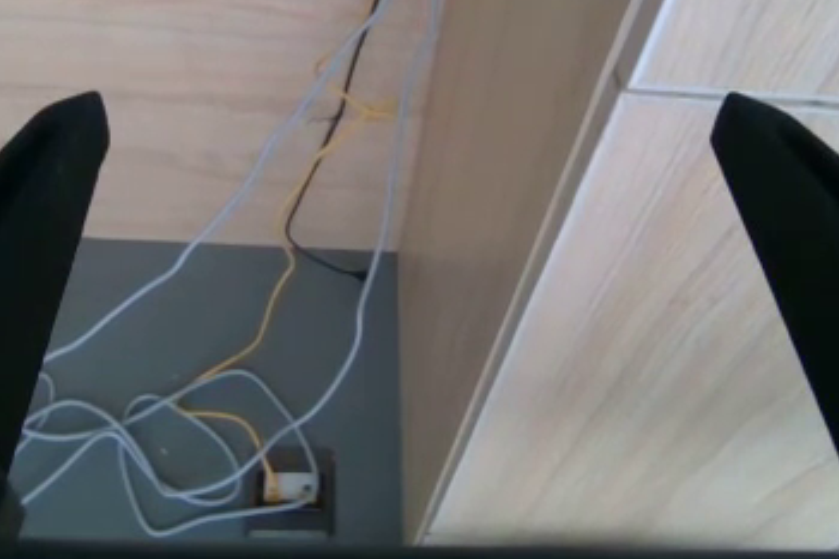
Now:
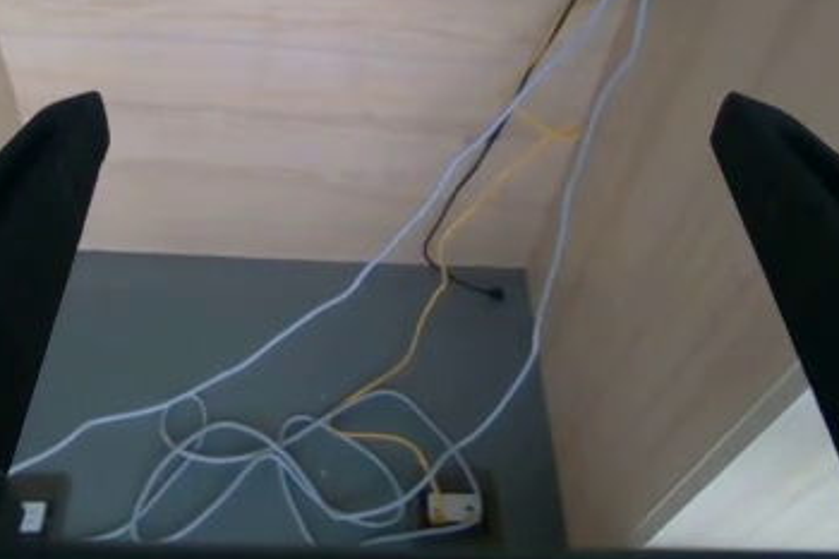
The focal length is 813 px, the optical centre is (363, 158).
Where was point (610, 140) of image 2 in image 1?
[433, 118]
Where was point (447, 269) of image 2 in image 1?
[316, 253]
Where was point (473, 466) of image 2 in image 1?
[314, 445]
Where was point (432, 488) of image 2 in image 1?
[264, 466]
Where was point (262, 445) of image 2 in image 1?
[104, 423]
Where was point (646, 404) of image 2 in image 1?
[440, 382]
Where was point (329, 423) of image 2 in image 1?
[176, 402]
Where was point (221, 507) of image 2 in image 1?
[53, 484]
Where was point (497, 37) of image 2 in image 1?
[320, 14]
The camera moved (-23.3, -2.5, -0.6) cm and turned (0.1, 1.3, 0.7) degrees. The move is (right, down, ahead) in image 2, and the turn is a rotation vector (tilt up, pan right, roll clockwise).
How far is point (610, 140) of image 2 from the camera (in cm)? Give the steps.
Same point in image 1: (433, 118)
Lens distortion: small
Corrected for the turn = (433, 118) rotated by (-0.1, -1.3, -0.7) degrees = (414, 119)
Parallax in x = 414 - 610 = -196 px
Pixels from centre = 414 - 363 = 51 px
Depth = (focal length × move right - pixels from centre × move ahead) / parallax = (813 × (-23.3) - 51 × (-0.6)) / (-196) = (-18942.9 - (-30.6)) / (-196) = -18912.3 / (-196) = 96.5 cm
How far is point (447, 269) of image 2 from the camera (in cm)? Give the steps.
Same point in image 1: (316, 253)
Lens distortion: small
Corrected for the turn = (316, 253) rotated by (-0.1, -1.3, -0.7) degrees = (299, 255)
Parallax in x = 299 - 447 = -148 px
Pixels from centre = 299 - 363 = -64 px
Depth = (focal length × move right - pixels from centre × move ahead) / parallax = (813 × (-23.3) - (-64) × (-0.6)) / (-148) = (-18942.9 - 38.4) / (-148) = -18981.3 / (-148) = 128.3 cm
